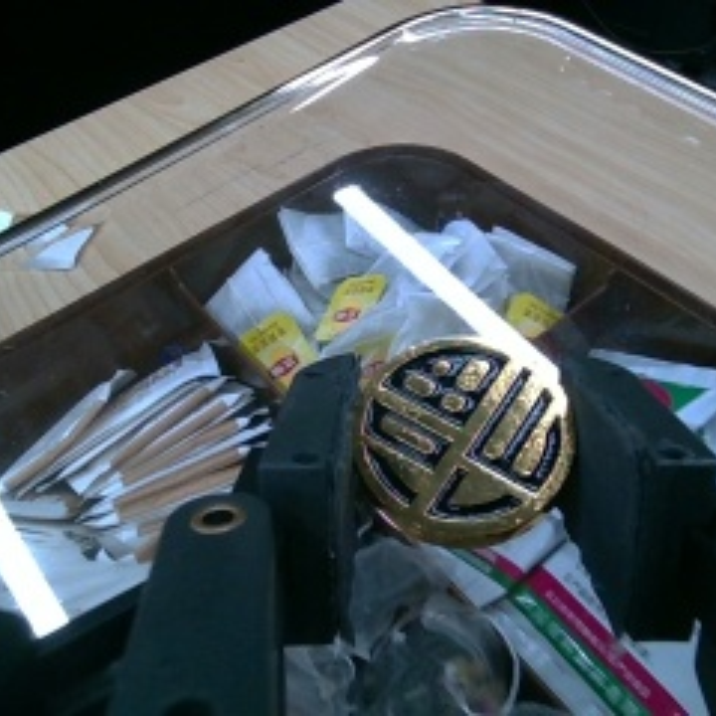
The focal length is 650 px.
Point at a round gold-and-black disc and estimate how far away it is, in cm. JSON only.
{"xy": [466, 431], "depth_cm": 8.3}
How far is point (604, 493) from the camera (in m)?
0.08
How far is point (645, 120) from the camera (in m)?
0.40
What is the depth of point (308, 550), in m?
0.07
